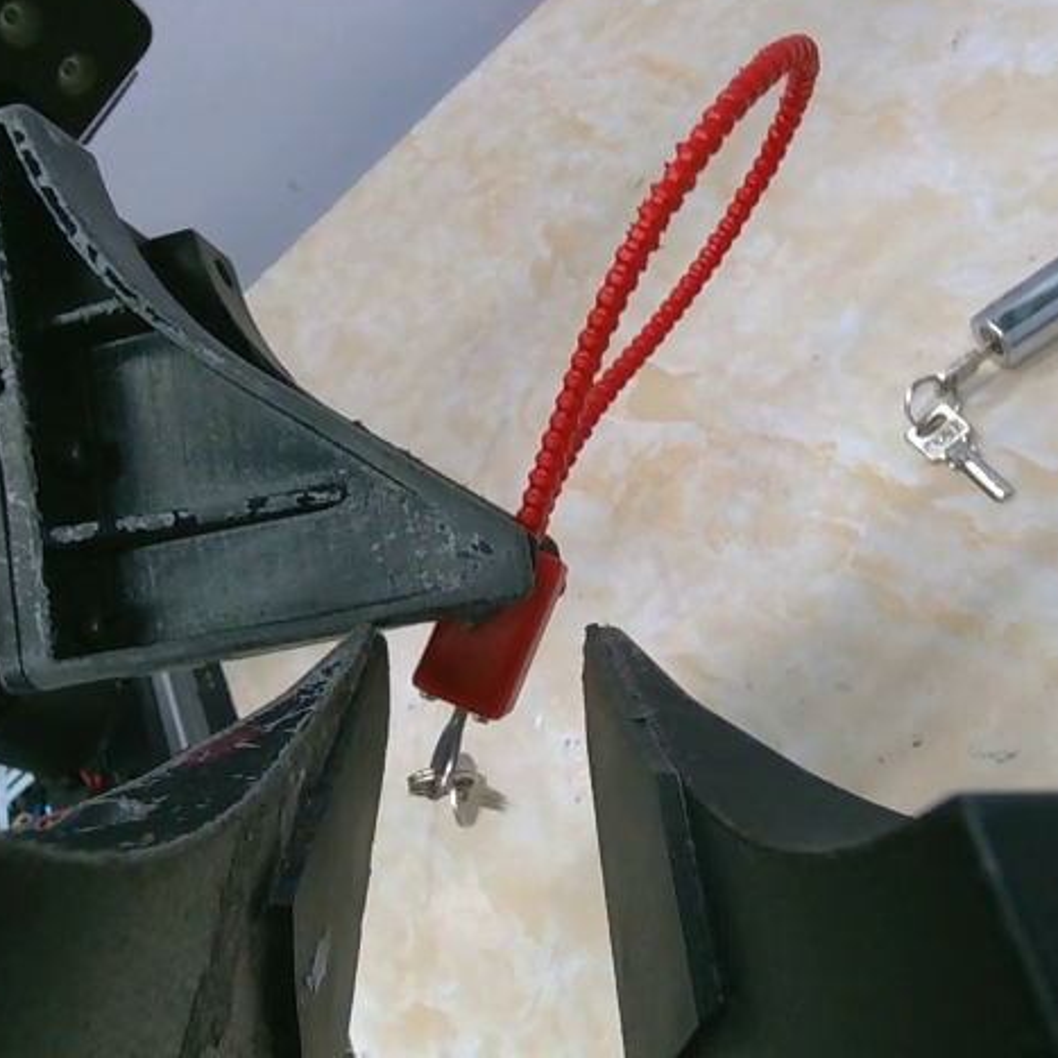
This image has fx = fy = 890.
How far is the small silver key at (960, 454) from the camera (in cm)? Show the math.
Actual size ≈ 3.9 cm
Endpoints: (925, 419), (1005, 499)
Apparent size = √((1005 − 925)² + (499 − 419)²) = 113 px
Depth = focal length × actual size / apparent size = 890 × 3.9 / 113 = 30.7 cm
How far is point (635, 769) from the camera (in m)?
0.092
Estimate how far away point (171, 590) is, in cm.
15.3
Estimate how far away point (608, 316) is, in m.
0.149
